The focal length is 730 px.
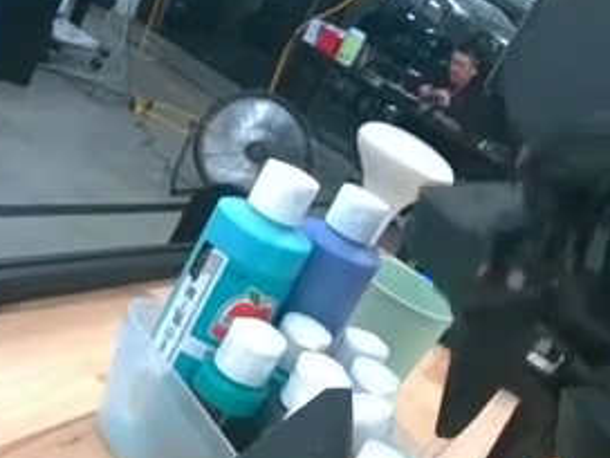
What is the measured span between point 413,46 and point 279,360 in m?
4.44

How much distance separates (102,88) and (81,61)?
194 millimetres

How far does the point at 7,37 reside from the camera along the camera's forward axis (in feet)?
11.85

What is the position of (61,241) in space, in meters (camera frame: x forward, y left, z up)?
(2.536, 0.795, -0.047)

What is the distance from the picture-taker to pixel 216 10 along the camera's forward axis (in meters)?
5.02

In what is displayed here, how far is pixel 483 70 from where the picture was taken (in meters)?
4.45

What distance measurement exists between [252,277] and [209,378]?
0.05 m

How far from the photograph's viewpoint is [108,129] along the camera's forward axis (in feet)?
12.75

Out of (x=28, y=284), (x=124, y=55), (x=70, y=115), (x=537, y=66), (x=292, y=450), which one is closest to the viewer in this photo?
(x=292, y=450)

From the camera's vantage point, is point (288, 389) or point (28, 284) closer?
point (288, 389)

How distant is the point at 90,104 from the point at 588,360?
13.518 feet

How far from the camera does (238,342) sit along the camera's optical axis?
12.76 inches

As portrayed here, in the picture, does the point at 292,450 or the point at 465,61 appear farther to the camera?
the point at 465,61

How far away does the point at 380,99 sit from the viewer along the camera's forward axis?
4622 mm

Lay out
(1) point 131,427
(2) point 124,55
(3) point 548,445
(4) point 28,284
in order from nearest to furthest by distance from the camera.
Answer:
(3) point 548,445 < (1) point 131,427 < (4) point 28,284 < (2) point 124,55

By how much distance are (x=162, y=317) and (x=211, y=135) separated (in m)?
3.16

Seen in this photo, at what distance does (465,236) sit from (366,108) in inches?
175.81

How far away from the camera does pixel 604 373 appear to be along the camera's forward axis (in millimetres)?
248

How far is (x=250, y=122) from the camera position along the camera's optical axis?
135.44 inches

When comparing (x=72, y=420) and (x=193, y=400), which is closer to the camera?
(x=193, y=400)

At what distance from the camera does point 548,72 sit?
0.745 feet

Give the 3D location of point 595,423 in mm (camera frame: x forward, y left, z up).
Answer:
(85, -36, -24)

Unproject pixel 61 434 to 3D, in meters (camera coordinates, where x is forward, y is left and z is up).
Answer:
(0.364, 0.117, -0.101)
